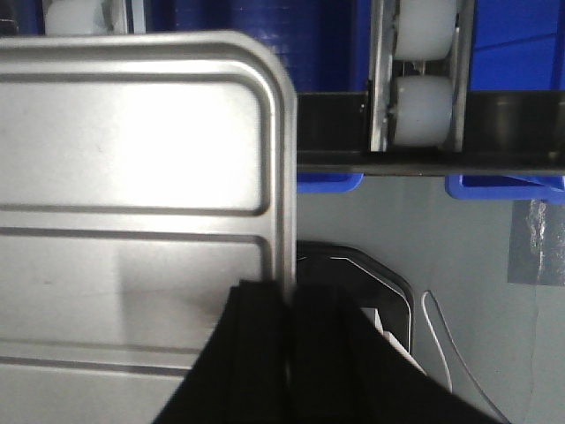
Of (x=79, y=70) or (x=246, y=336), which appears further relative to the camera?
(x=79, y=70)

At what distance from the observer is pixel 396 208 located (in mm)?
899

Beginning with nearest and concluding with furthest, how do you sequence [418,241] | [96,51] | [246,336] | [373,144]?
[246,336], [96,51], [373,144], [418,241]

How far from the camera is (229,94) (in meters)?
0.118

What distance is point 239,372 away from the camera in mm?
80

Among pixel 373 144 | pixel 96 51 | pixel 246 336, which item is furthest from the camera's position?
pixel 373 144

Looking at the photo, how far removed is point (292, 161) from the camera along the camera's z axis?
4.90 inches

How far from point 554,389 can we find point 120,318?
110.9 cm

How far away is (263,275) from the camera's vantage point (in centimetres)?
12.8

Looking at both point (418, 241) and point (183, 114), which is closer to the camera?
point (183, 114)

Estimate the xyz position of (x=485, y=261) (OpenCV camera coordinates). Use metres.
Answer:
(0.413, 0.129, 0.889)

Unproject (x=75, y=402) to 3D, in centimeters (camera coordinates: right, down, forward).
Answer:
(-7.1, 7.0, 15.0)

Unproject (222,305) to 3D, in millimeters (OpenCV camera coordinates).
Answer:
(-18, 33, 134)

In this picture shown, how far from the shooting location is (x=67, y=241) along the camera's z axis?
137mm

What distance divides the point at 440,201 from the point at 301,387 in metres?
0.898

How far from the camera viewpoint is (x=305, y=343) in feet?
0.295

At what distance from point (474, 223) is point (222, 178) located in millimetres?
885

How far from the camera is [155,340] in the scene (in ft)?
0.461

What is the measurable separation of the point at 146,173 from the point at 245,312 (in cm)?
5.3

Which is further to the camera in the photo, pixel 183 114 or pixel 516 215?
pixel 516 215

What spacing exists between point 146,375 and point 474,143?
0.576 feet

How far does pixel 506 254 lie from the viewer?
90.6cm

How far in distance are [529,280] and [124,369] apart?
3.183ft
